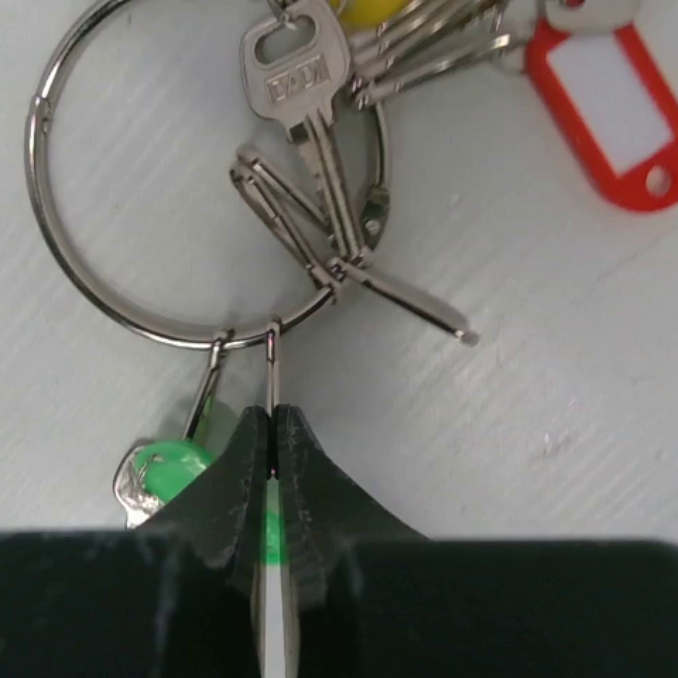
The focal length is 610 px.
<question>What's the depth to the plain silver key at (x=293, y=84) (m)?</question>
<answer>0.132</answer>
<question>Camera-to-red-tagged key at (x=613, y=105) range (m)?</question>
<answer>0.130</answer>
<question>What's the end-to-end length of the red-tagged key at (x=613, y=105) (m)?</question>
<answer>0.042</answer>
